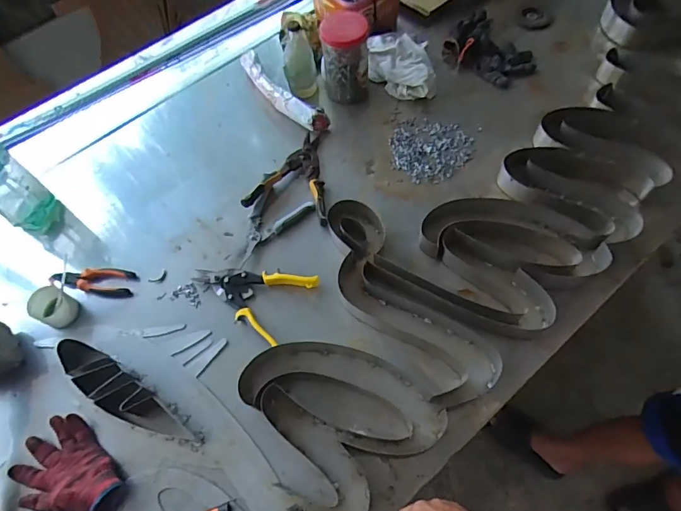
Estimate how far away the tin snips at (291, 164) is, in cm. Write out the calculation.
Edges: (321, 132), (322, 226)
Physical size ≈ 19.6 cm
Size in pixels = √((322 − 321)² + (226 − 132)²) = 94 px
Focal length ≈ 440 px
Distance from the camera = focal length × physical size ÷ size in pixels = 440 × 19.6 ÷ 94 = 91.7 cm
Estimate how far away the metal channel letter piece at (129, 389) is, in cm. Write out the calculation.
Edges: (60, 340), (187, 440)
Physical size ≈ 26.6 cm
Size in pixels = √((187 − 60)² + (440 − 340)²) = 162 px
Distance from the camera = focal length × physical size ÷ size in pixels = 440 × 26.6 ÷ 162 = 72.2 cm
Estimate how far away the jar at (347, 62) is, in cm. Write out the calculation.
Edges: (344, 10), (343, 104)
Physical size ≈ 21.0 cm
Size in pixels = √((344 − 343)² + (104 − 10)²) = 94 px
Distance from the camera = focal length × physical size ÷ size in pixels = 440 × 21.0 ÷ 94 = 98.3 cm
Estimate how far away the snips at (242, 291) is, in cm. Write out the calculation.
Edges: (192, 278), (319, 278)
Physical size ≈ 23.7 cm
Size in pixels = 319 − 192 = 127 px
Distance from the camera = focal length × physical size ÷ size in pixels = 440 × 23.7 ÷ 127 = 82.1 cm
